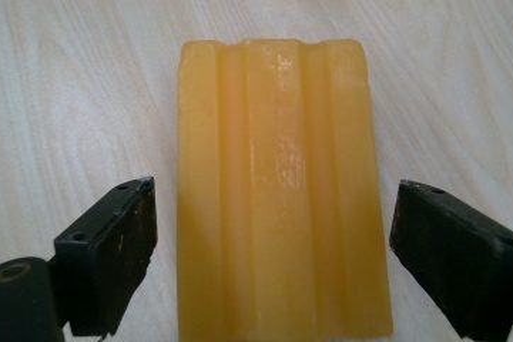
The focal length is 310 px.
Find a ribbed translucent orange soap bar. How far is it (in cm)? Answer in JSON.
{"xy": [282, 260], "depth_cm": 10.6}
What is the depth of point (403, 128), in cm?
14.3
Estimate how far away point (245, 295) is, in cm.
10.4
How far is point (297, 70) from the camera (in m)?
0.116
